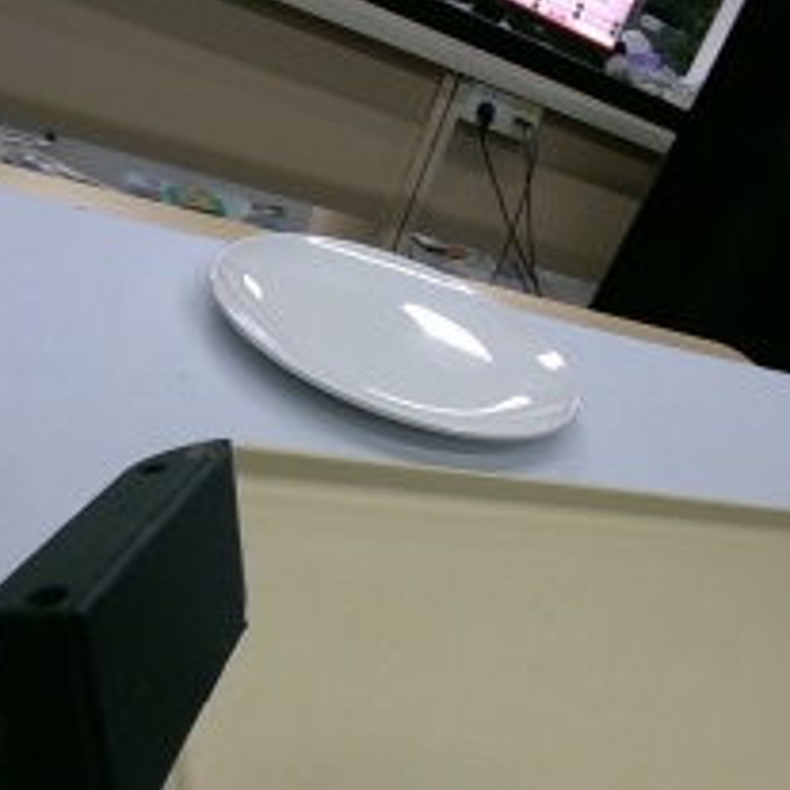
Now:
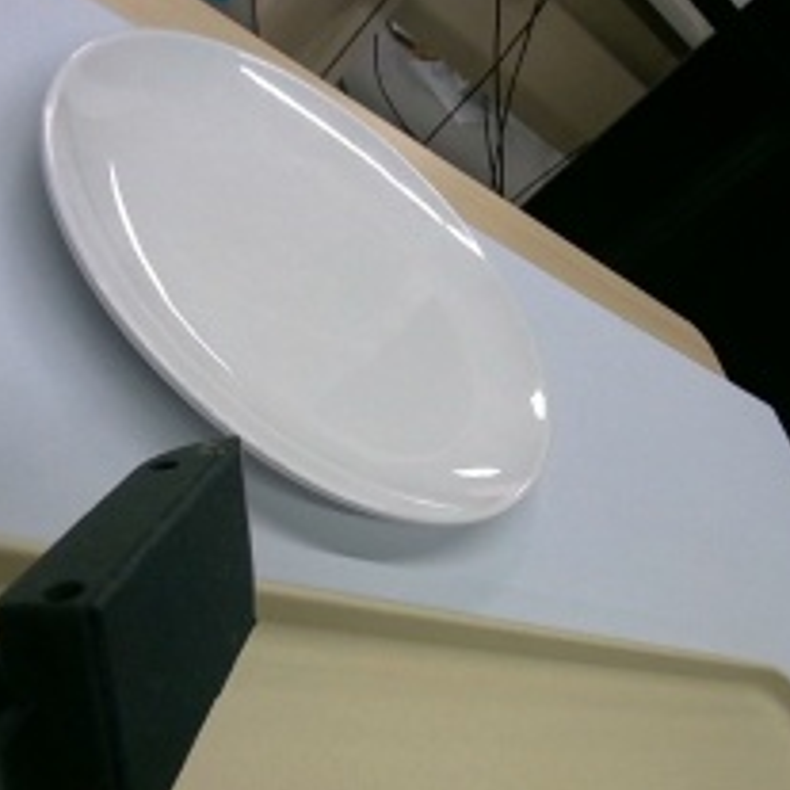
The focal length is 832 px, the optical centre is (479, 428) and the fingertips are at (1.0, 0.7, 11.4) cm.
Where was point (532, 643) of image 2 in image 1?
[602, 495]
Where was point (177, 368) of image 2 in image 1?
[330, 381]
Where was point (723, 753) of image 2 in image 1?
[789, 571]
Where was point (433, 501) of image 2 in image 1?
[506, 428]
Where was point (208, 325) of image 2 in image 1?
[340, 366]
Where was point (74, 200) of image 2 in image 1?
[243, 317]
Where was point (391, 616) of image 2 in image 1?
[492, 476]
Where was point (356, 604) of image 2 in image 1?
[477, 475]
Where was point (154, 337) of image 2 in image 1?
[316, 372]
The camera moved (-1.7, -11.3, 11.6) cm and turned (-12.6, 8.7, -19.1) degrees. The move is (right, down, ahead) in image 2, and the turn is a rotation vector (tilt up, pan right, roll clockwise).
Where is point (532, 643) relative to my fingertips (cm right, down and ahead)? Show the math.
In image 1: (602, 495)
Lens distortion: small
With the camera's turn undone = (602, 495) rotated by (12.6, -8.7, 19.1) degrees = (479, 330)
Parallax in y = 330 - 643 = -313 px
Pixels from centre = 330 - 428 = -98 px
Depth = (focal length * move down - pixels from centre * move ahead) / parallax = (832 * (-11.3) - (-98) * 11.6) / (-313) = (-9401.6 - (-1136.8)) / (-313) = -8264.8 / (-313) = 26.4 cm
Right of the camera = (x - centre x) * depth / focal length = (532 - 479) * 26.4 / 832 = 1.7 cm
Down from the camera = (y - centre y) * depth / focal length = (643 - 428) * 26.4 / 832 = 6.8 cm
From the fingertips = (right, down, depth) - fingertips = (1.7, 6.8, 26.4) - (1.0, 0.7, 11.4) = (0.7, 6.1, 15.0) cm
Between the fingers? no
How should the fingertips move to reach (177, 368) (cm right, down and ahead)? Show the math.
In image 1: (330, 381)
Lens distortion: small
With the camera's turn undone = (330, 381) rotated by (12.6, -8.7, 19.1) degrees = (245, 116)
Parallax in y = 116 - 368 = -252 px
Pixels from centre = 116 - 428 = -312 px
Depth = (focal length * move down - pixels from centre * move ahead) / parallax = (832 * (-11.3) - (-312) * 11.6) / (-252) = (-9401.6 - (-3619.2)) / (-252) = -5782.4 / (-252) = 22.9 cm
Right of the camera = (x - centre x) * depth / focal length = (177 - 479) * 22.9 / 832 = -8.3 cm
Down from the camera = (y - centre y) * depth / focal length = (368 - 428) * 22.9 / 832 = -1.7 cm
From the fingertips = (right, down, depth) - fingertips = (-8.3, -1.7, 22.9) - (1.0, 0.7, 11.4) = (-9.3, -2.4, 11.5) cm
Between the fingers? no
